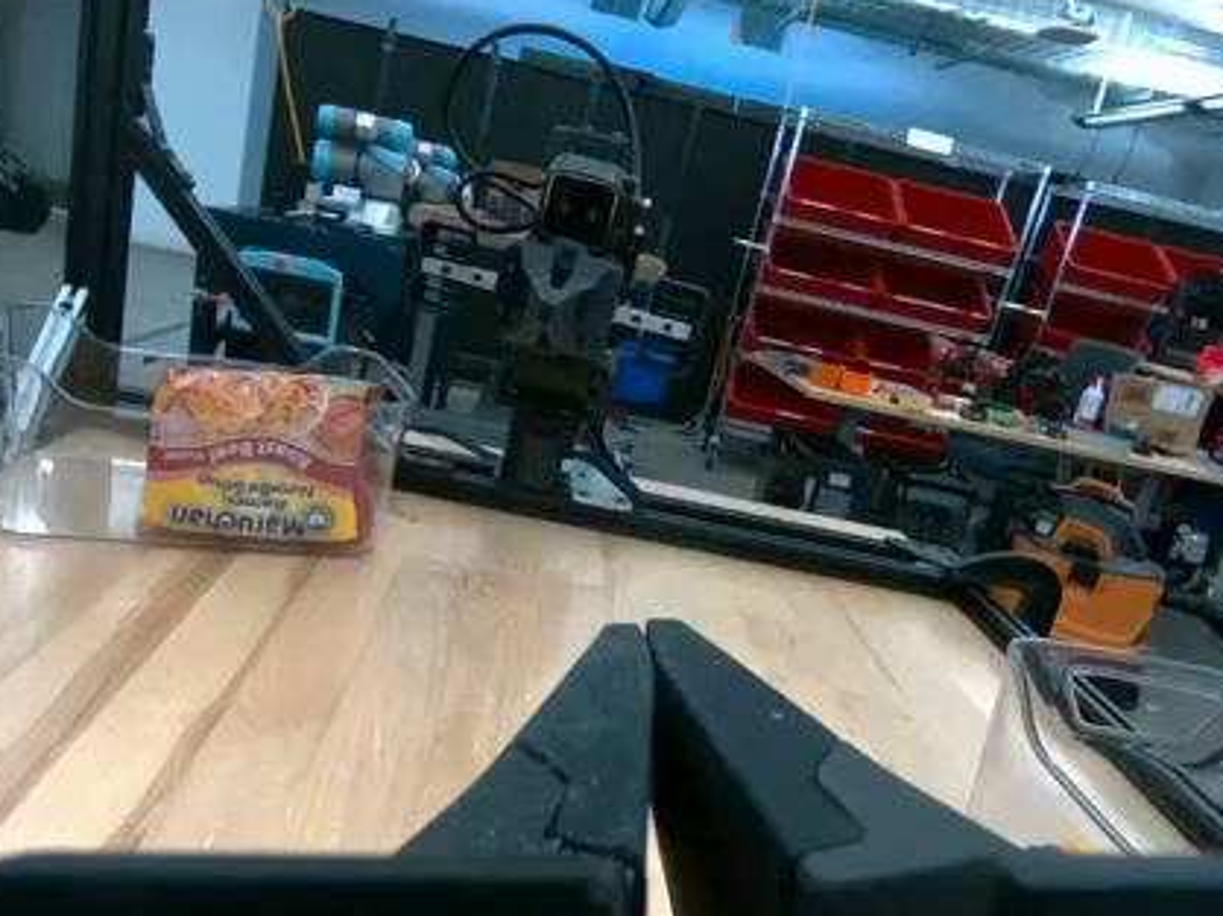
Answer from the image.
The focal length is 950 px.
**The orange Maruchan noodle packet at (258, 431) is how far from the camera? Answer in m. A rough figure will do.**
about 0.55 meters

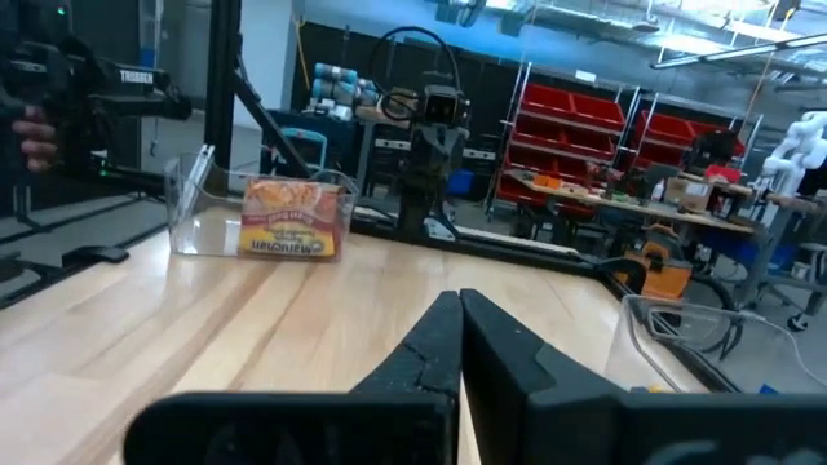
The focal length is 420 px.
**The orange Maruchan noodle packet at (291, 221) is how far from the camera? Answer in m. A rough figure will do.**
about 0.55 meters

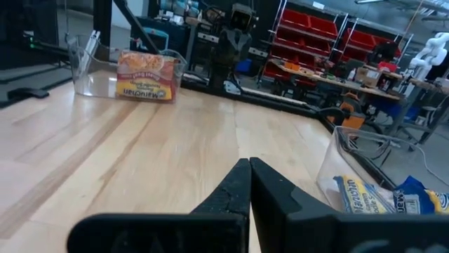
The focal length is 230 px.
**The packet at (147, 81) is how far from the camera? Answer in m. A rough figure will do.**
about 0.52 meters

